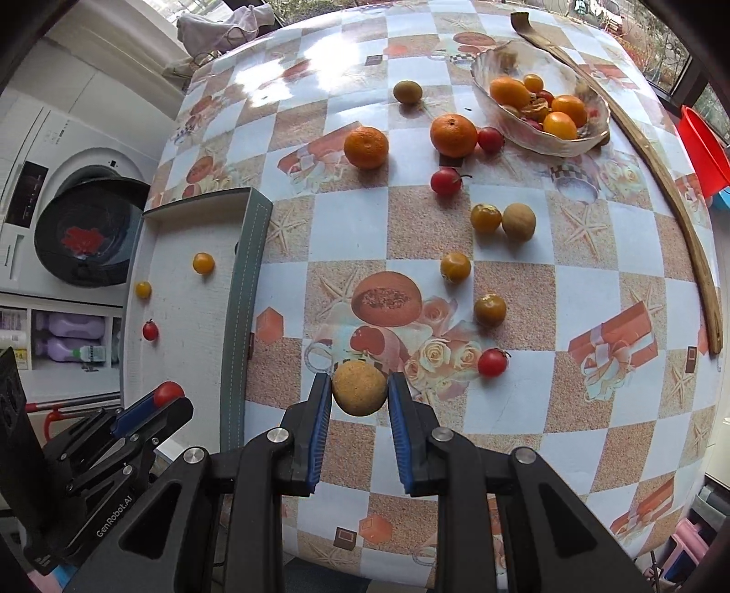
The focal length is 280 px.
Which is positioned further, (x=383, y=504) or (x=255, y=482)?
(x=383, y=504)

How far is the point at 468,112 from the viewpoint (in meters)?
0.194

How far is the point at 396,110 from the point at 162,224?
1.053 feet

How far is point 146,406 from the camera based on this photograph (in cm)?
14.6

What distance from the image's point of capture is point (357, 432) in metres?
0.204

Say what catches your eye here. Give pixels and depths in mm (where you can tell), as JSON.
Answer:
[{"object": "washing machine", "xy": [73, 219]}, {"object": "tan round fruit", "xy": [359, 387], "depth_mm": 112}, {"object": "curved wooden strip", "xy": [694, 256]}, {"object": "shell-shaped glass dish", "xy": [570, 139]}]

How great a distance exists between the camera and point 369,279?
210 millimetres

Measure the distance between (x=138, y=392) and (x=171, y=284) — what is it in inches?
6.64

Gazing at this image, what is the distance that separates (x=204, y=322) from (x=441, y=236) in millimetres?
233

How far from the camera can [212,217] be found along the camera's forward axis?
265mm

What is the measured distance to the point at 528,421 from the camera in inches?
6.53

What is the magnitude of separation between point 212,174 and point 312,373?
0.266 m

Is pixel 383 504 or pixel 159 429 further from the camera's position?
pixel 383 504

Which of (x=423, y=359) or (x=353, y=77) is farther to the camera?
(x=353, y=77)

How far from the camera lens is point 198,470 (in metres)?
0.059

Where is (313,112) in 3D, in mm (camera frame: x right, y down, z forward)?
(-47, -213, 242)

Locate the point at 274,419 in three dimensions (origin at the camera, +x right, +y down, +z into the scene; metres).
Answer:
(-0.073, 0.095, 0.227)

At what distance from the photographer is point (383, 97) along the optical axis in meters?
0.220
